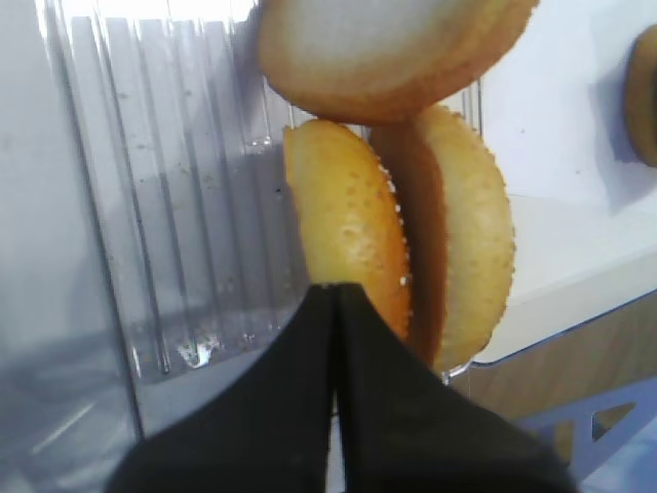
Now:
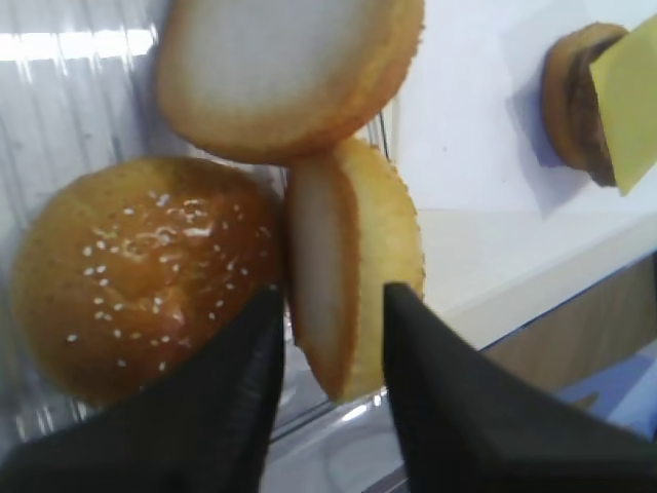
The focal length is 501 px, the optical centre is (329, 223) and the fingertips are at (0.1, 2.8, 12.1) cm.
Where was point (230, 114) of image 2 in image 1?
[330, 65]
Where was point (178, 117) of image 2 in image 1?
[277, 70]
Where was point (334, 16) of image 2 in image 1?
out of view
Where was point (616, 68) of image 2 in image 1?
out of view
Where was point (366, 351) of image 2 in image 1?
[456, 326]
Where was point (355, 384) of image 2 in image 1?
[444, 358]
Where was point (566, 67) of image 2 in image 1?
[654, 58]
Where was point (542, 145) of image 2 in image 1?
[620, 138]
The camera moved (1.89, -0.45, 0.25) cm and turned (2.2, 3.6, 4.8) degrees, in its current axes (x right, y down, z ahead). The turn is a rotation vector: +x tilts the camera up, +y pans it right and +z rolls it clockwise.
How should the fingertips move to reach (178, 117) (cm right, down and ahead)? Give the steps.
In image 1: (277, 70)
Lens distortion: small
Corrected for the turn = (277, 70) rotated by (-2.2, -3.6, -4.8) degrees = (234, 96)
Shift in x = 234 - 178 = 56 px
Pixels from centre = 234 - 329 = -95 px
Depth = (focal length × move right - pixels from centre × move ahead) / shift = (501 × 1.89 - (-95) × 0.25) / 56 = (946.89 - (-23.75)) / 56 = 970.64 / 56 = 17.3 cm
Right of the camera = (x - centre x) × depth / focal length = (178 - 329) × 17.3 / 501 = -5.2 cm
Down from the camera = (y - centre y) × depth / focal length = (117 - 223) × 17.3 / 501 = -3.7 cm
Offset = (right, down, depth) - fingertips = (-5.2, -3.7, 17.3) - (0.1, 2.8, 12.1) = (-5.3, -6.5, 5.2) cm
Would the fingertips close on that exact spot? no
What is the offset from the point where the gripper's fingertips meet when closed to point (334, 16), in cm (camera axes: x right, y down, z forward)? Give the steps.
In image 1: out of view, so can't triangulate
Estimated depth ≈ 15.6 cm
Right of the camera = (x - centre x) × depth / focal length = (334 - 329) × 15.6 / 501 = 0.2 cm
Down from the camera = (y - centre y) × depth / focal length = (16 - 223) × 15.6 / 501 = -6.4 cm
Offset = (right, down, depth) - fingertips = (0.2, -6.4, 15.6) - (0.1, 2.8, 12.1) = (0.1, -9.2, 3.5) cm
Would the fingertips close on that exact spot? no
